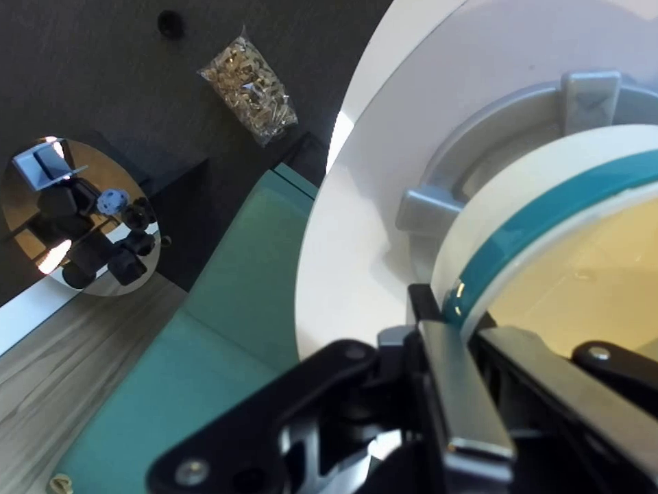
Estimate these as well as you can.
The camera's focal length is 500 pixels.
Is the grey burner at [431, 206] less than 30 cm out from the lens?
yes
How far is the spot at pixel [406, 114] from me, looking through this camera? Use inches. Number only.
8
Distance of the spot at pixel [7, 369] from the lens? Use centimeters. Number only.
135
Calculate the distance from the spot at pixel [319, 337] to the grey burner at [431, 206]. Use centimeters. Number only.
11
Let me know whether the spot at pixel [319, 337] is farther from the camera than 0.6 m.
no
